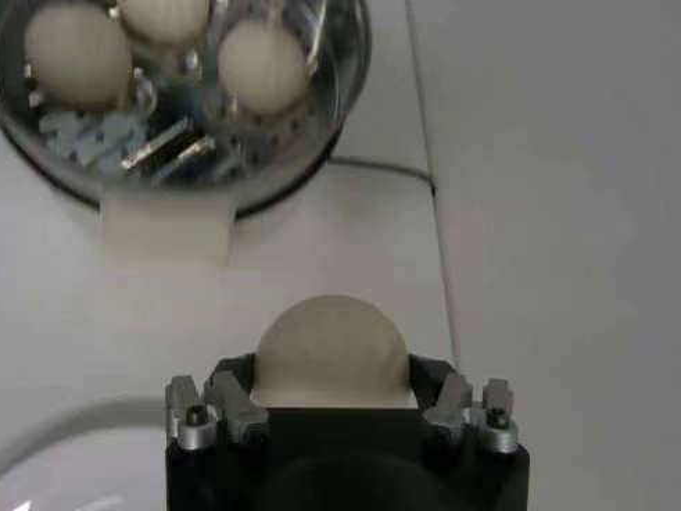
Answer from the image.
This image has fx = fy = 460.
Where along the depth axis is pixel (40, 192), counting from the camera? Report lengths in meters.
0.464
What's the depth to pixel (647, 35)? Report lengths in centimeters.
33.6
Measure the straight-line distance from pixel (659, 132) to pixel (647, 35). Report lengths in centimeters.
7.3
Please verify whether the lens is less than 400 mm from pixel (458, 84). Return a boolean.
false
